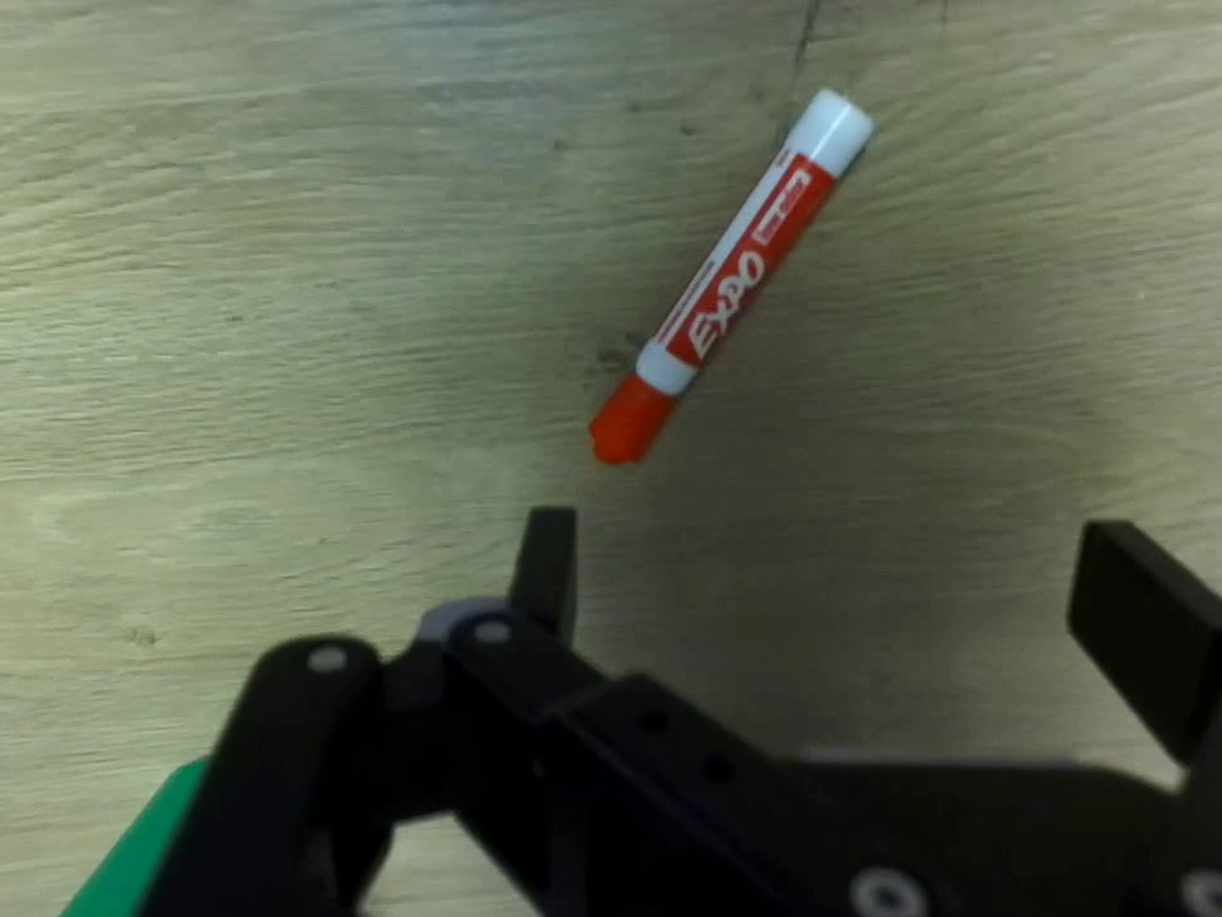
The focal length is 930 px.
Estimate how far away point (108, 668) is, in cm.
30.9
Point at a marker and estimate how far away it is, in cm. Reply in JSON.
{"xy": [733, 287], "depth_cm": 26.5}
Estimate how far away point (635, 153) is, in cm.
25.9
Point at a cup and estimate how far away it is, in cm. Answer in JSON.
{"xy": [134, 846], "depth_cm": 28.7}
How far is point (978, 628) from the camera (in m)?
0.32
